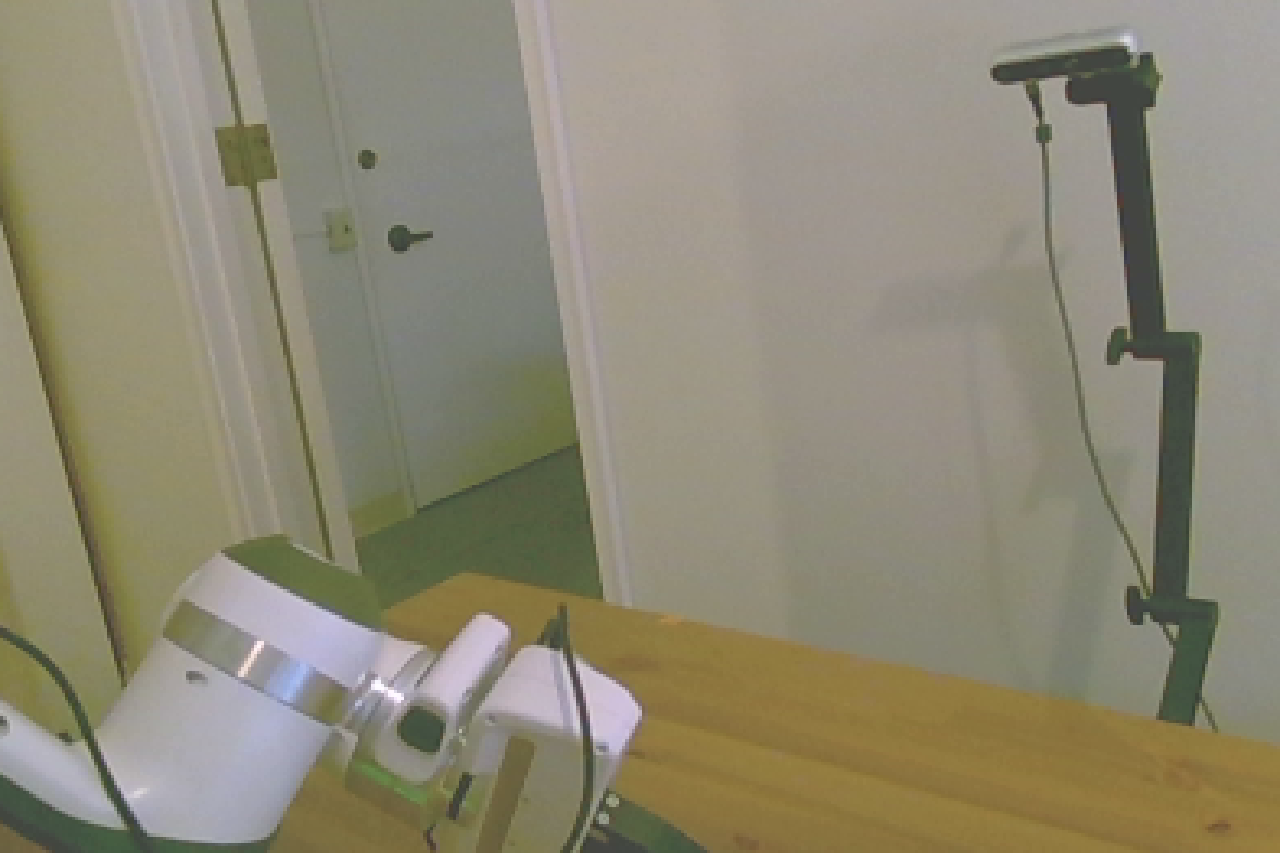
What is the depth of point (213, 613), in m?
0.59
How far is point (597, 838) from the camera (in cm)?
67.3
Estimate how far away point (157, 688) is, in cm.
58.5
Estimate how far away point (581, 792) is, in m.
0.64
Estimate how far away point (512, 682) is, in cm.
63.0
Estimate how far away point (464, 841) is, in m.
0.71
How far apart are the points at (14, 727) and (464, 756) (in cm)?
21.1
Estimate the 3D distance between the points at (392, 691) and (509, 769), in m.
0.07
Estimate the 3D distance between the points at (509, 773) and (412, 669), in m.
0.08
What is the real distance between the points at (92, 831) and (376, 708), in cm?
16.3
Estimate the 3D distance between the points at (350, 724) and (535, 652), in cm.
10.7
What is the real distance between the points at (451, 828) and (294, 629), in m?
0.18
